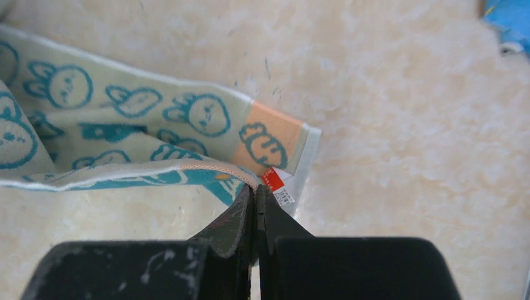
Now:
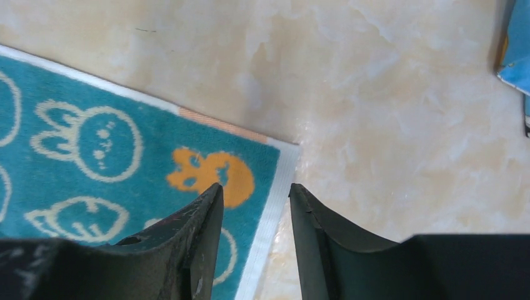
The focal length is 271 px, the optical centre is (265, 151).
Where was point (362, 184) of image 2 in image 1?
[415, 80]
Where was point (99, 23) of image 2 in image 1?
out of view
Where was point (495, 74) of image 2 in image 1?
[480, 20]
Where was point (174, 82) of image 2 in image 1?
[310, 16]
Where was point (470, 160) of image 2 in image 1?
[475, 69]
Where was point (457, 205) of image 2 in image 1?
[472, 97]
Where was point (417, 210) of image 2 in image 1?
[449, 99]
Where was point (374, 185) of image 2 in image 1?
[422, 81]
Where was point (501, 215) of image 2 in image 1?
[498, 105]
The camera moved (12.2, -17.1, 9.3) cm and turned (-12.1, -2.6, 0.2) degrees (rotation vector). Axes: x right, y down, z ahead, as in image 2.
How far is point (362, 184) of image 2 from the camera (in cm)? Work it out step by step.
In image 1: (415, 80)
Lens distortion: small
Corrected for the turn = (415, 80) rotated by (12.1, 2.6, -0.2) degrees = (445, 10)
Parallax in y = 10 - 184 = -174 px
Pixels from centre = 10 - 151 = -141 px
Depth = (focal length * move down - pixels from centre * move ahead) / parallax = (271 * (-17.1) - (-141) * 9.3) / (-174) = (-4634.1 - (-1311.3)) / (-174) = -3322.8 / (-174) = 19.1 cm
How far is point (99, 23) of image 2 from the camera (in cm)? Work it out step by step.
In image 1: out of view, so can't triangulate
Estimated depth ~ 16.2 cm
